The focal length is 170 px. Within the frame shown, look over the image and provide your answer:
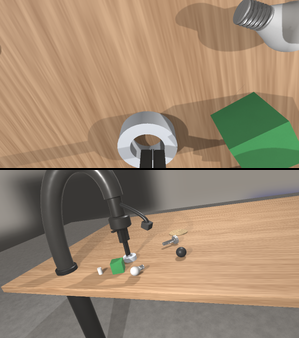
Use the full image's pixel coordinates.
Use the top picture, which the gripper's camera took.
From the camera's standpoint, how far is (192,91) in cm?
15.5

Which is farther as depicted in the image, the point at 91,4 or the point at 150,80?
the point at 150,80

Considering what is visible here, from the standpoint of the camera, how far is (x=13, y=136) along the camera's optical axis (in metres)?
0.18

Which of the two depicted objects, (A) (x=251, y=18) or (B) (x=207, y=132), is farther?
(B) (x=207, y=132)

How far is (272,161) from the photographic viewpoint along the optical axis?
0.428ft

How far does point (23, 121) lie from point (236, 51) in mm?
207

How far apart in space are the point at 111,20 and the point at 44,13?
0.05 m

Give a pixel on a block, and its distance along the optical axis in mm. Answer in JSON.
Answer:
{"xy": [257, 134], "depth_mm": 121}

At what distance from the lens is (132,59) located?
0.14 metres

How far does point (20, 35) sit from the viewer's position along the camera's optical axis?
0.447 feet

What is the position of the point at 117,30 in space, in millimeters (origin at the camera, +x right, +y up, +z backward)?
(-25, 42, -134)

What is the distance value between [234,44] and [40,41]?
155 mm

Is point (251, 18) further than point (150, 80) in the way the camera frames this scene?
No

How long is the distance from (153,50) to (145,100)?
0.05m

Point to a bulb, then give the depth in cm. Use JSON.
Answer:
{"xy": [271, 23], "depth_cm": 10.7}

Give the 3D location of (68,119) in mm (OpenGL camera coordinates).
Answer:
(-80, -35, -169)

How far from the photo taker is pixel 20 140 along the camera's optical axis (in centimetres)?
18.0

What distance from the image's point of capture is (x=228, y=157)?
18.8 cm

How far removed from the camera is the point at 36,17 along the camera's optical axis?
131 millimetres
